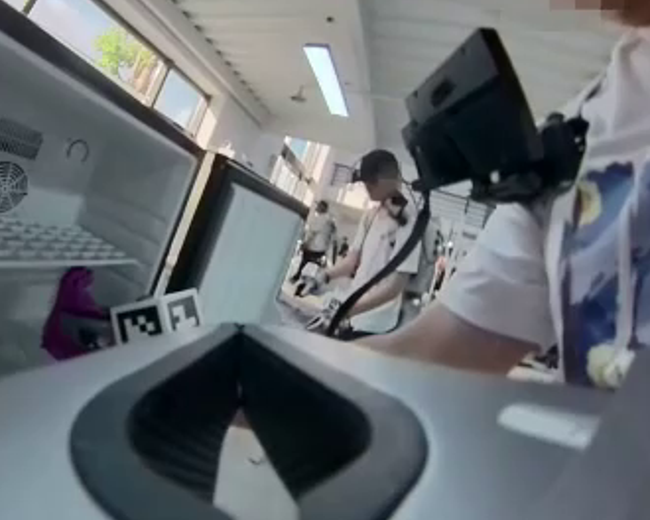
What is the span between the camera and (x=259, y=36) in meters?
2.234

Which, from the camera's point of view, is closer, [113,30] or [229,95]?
[113,30]

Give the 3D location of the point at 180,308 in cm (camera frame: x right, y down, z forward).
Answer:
(-15.3, 5.9, 30.5)

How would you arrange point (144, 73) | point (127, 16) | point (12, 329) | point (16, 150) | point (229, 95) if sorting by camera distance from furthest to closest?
point (229, 95)
point (144, 73)
point (127, 16)
point (12, 329)
point (16, 150)

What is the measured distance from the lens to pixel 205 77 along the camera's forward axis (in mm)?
2890

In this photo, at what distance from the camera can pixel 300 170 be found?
4003 mm

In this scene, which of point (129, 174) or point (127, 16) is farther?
point (127, 16)

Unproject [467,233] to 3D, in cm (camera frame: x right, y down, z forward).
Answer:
(175.7, -26.7, 373.7)

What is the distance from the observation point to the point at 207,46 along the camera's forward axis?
8.049 feet

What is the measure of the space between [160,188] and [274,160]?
384.0 cm

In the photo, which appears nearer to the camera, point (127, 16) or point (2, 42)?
point (2, 42)

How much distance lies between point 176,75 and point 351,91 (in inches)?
79.57

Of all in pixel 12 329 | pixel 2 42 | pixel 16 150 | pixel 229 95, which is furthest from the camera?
pixel 229 95

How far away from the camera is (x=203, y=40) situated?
236.9 cm

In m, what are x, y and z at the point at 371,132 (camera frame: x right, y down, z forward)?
(0.636, -1.541, 3.581)

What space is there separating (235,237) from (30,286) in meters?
0.378

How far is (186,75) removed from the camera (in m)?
2.765

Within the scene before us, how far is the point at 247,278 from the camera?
2.022ft

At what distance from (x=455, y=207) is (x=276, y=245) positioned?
147.54 inches

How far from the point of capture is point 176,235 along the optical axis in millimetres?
413

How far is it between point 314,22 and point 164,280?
2.455 m

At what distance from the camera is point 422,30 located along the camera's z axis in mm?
1790

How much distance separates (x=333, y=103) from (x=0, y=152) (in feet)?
9.207
